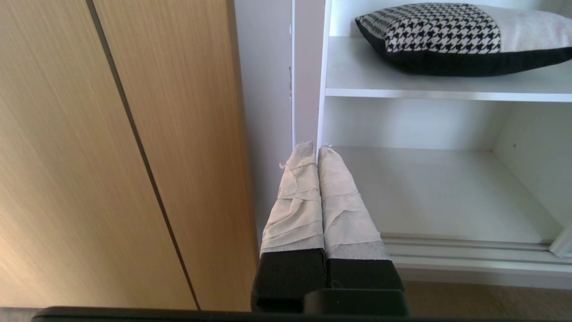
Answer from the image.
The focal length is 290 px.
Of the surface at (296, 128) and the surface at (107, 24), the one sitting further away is the surface at (296, 128).
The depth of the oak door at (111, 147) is 0.40 m.
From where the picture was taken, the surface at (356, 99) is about 1.07 m away.
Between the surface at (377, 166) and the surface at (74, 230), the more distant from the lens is the surface at (377, 166).
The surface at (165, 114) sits 0.38 m from the camera.
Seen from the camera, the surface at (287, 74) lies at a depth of 0.48 m.
